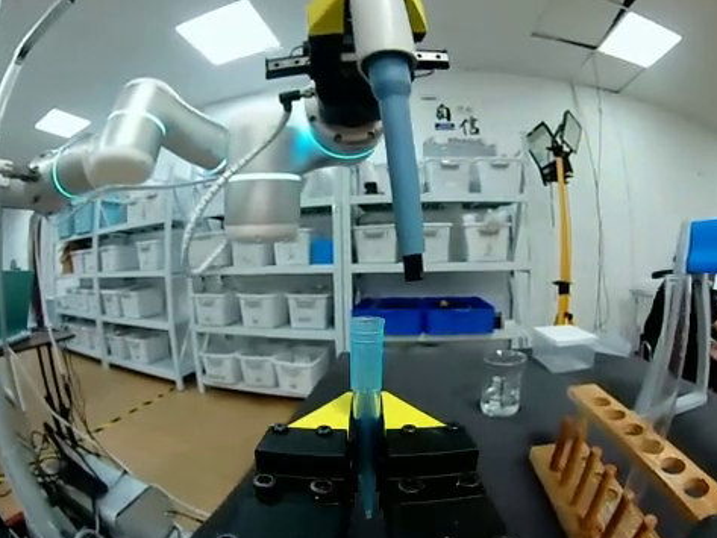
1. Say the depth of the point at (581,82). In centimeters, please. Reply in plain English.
Along the camera's viewing axis, the point at (581,82) is 202.6 centimeters out.
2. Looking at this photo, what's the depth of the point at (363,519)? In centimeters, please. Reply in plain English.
The distance between the lens and the point at (363,519) is 21.0 centimeters.
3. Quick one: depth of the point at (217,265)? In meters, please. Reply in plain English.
The point at (217,265) is at a depth of 2.091 meters.
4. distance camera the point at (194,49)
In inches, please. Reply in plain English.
The range from the camera to the point at (194,49) is 71.7 inches.
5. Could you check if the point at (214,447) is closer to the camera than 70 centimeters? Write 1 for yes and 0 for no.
0
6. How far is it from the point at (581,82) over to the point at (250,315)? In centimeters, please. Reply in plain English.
Between the point at (581,82) and the point at (250,315), the distance is 342.9 centimeters.
